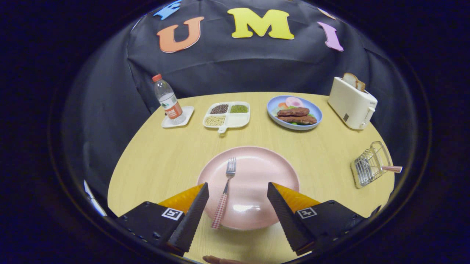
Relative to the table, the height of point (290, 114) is 3.7 cm.
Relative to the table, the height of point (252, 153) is 1.5 cm.
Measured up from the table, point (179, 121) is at 1.6 cm.
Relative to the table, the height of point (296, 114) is 4.0 cm.
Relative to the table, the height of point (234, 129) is 0.0 cm.
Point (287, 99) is 3.1 cm above the table.
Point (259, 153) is 1.8 cm above the table.
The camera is 25.3 cm above the table.
